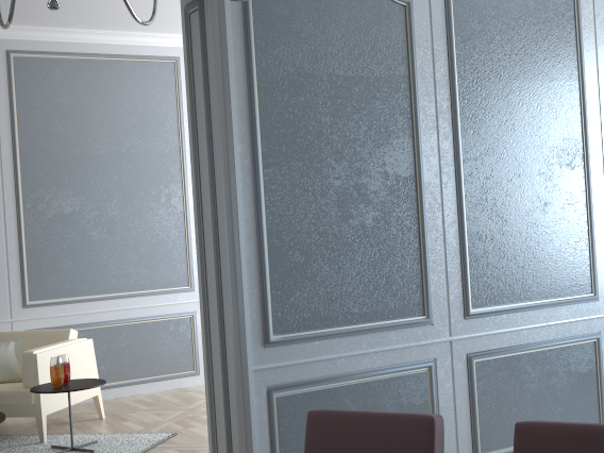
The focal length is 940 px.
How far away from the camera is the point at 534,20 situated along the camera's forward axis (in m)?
4.47

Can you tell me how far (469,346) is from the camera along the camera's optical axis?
13.9ft

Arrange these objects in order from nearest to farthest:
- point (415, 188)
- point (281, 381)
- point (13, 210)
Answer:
point (281, 381), point (415, 188), point (13, 210)

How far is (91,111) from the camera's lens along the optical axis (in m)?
7.17

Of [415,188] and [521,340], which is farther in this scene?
[521,340]

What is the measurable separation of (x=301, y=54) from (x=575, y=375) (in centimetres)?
208

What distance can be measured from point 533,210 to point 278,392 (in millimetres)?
1554

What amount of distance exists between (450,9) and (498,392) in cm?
177

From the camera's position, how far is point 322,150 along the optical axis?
3902 millimetres

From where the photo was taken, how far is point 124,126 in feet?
23.9

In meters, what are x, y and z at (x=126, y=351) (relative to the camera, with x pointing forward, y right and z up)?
(7.24, -1.32, -0.94)

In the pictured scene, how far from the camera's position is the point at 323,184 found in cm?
390

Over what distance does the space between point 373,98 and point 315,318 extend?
97 cm

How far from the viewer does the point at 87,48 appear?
282 inches

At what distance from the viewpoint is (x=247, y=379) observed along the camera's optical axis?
3716 mm

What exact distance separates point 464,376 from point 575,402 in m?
0.71

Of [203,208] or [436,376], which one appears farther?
[436,376]

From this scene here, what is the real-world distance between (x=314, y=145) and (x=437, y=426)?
1.49m

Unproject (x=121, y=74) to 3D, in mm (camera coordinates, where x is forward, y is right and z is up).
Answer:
(7285, -1361, 1150)

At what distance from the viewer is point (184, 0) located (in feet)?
12.9

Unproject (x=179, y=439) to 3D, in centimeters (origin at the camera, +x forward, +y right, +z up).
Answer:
(560, -71, -125)

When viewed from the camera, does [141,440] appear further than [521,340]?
Yes

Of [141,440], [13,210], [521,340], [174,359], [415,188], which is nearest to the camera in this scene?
[415,188]
